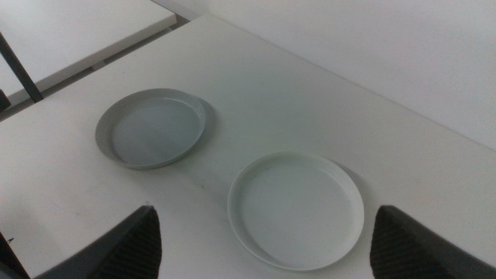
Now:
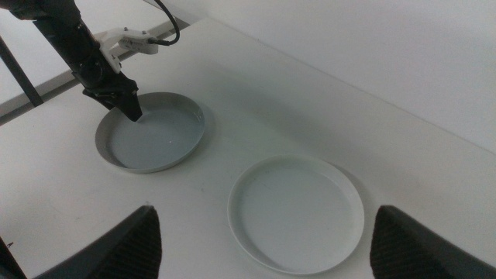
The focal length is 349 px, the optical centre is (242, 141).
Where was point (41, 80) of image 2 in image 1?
[41, 76]
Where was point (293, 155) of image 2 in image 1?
[293, 152]
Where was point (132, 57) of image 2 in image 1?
[133, 53]
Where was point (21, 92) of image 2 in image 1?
[21, 88]
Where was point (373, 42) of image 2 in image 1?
[373, 38]
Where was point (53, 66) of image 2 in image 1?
[54, 62]
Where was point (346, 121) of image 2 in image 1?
[347, 118]
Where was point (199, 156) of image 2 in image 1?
[199, 153]
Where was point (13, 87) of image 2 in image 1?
[13, 82]
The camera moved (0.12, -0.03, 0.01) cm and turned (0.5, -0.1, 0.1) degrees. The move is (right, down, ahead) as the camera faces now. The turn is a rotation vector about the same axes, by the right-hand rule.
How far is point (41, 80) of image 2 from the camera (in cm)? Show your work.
Match in image 1: (41, 76)
Lens distortion: small
With the camera's turn undone = (41, 76) rotated by (-0.5, 0.1, -0.1) degrees = (42, 80)
Parallax in x = 42 − 41 = 1 px, too small to triangulate
Depth ≈ 71.3 cm
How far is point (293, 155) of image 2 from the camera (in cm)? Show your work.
Match in image 1: (293, 152)
Lens distortion: small
With the camera's turn undone = (293, 152) rotated by (-0.5, 0.1, -0.1) degrees = (294, 155)
Parallax in x = 294 − 293 = 1 px, too small to triangulate
Depth ≈ 55.4 cm
